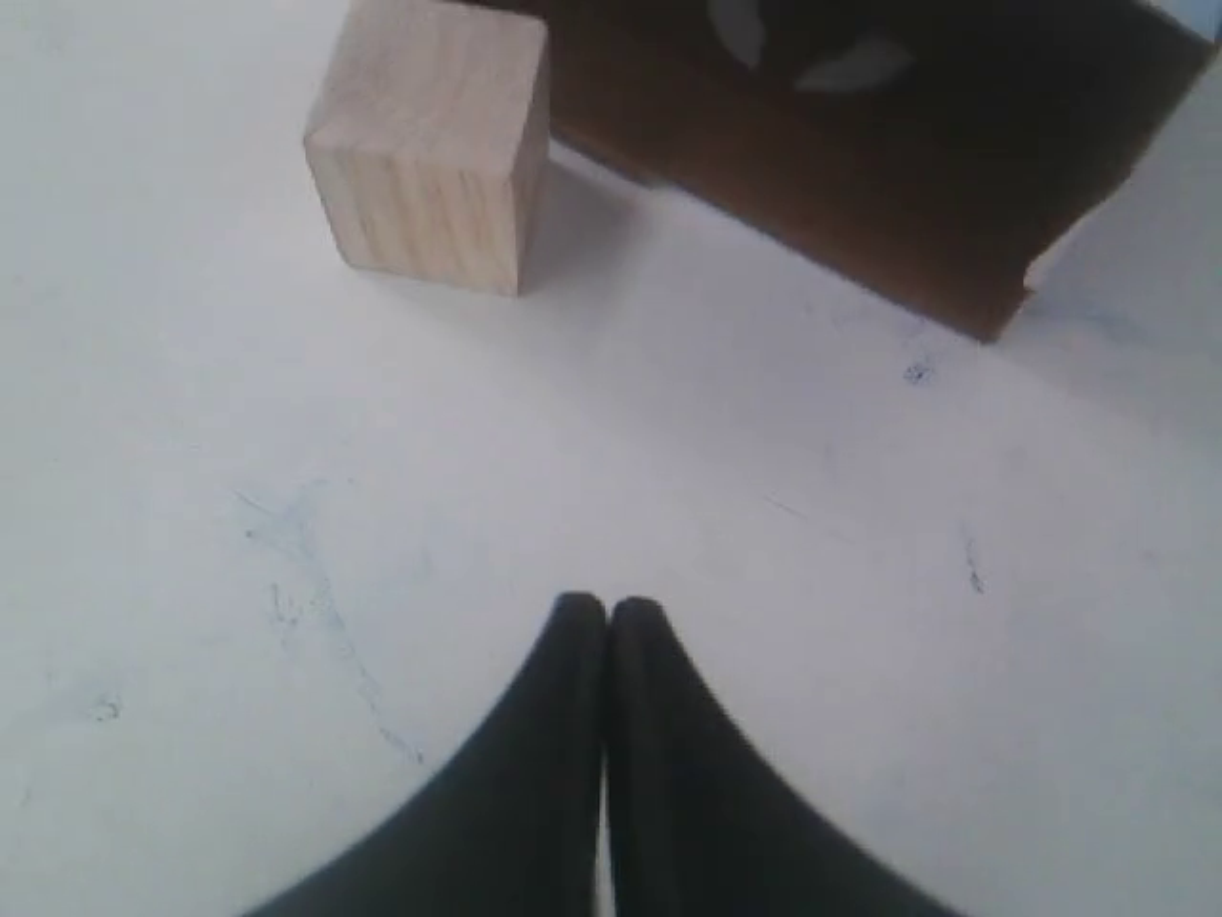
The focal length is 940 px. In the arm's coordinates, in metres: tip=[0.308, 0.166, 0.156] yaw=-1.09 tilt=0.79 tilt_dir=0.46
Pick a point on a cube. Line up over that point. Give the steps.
Cube: at (426, 132)
Where the gripper would land: (580, 766)
Gap right in the picture: about -0.047 m
Gap up in the picture: about 0.162 m
Picture right, in the arm's axes = (cos(yaw), sin(yaw)) = (cos(-1.09), sin(-1.09)) = (0.462, -0.887)
Picture up, in the arm's axes = (-sin(yaw), cos(yaw)) = (0.887, 0.462)
Move = gap right * picture right + gap up * picture up = -0.047 * (0.462, -0.887) + 0.162 * (0.887, 0.462) = (0.122, 0.117) m
Goal = tip + move = (0.308, 0.166) + (0.122, 0.117) = (0.430, 0.283) m
Length of the move = sqrt(0.122^2 + 0.117^2) = 0.169 m
Lined up already (within 0.02 m)? 0.169 >= 0.02, so no
